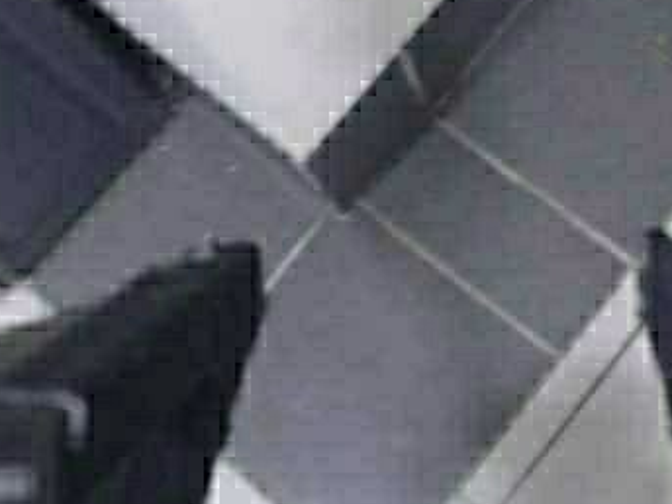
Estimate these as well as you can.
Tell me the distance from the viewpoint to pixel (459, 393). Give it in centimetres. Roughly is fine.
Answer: 116
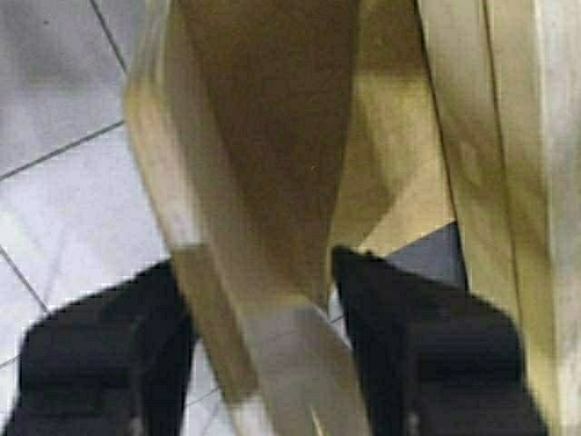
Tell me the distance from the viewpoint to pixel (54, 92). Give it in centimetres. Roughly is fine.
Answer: 77
